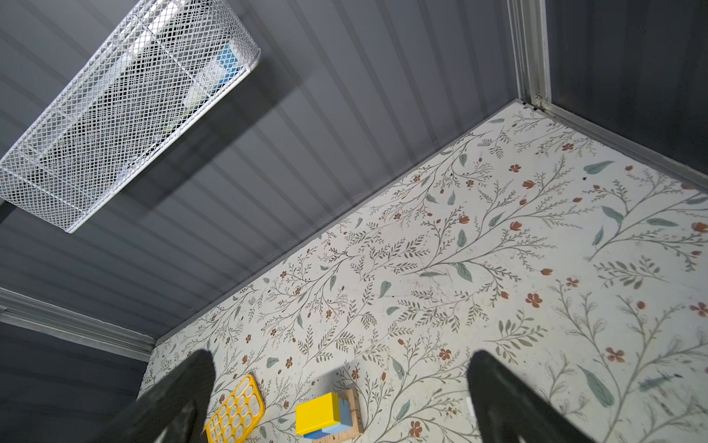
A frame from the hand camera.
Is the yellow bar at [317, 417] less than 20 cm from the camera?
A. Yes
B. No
B
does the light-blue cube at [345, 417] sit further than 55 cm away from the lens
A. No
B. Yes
A
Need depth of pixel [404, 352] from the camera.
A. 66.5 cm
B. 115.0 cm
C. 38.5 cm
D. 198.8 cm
C
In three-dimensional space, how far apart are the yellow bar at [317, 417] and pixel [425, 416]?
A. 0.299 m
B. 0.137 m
B
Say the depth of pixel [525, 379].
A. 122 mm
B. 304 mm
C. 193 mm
B
